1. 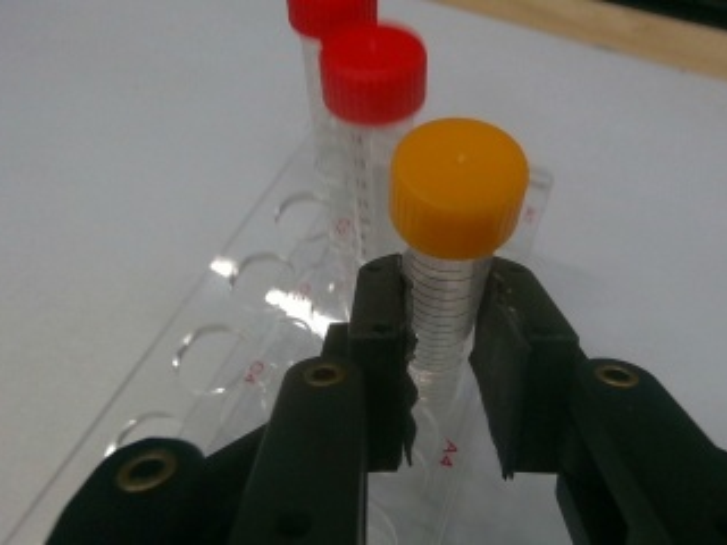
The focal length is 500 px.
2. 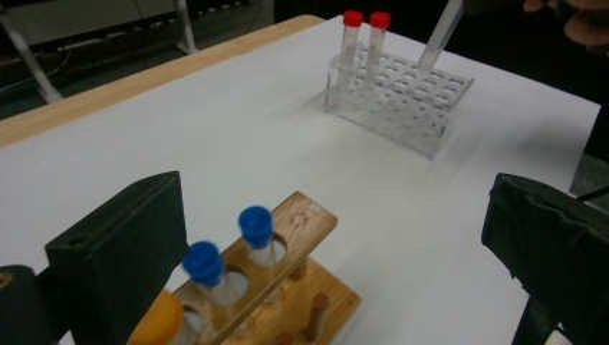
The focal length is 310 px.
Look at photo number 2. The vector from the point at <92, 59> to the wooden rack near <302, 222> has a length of 2067 mm.
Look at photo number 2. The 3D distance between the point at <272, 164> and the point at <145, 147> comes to 150 mm.
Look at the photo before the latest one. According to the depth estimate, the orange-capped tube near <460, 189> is 61 mm from the camera.
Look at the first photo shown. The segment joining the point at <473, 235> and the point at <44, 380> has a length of 196 mm.
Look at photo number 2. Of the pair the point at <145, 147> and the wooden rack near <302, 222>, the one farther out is the point at <145, 147>.
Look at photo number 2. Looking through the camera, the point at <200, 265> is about 132 mm away.
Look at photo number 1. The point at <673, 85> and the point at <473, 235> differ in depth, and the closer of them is the point at <473, 235>.
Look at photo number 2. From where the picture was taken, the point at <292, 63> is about 524 mm away.
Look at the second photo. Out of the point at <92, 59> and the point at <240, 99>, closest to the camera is the point at <240, 99>.
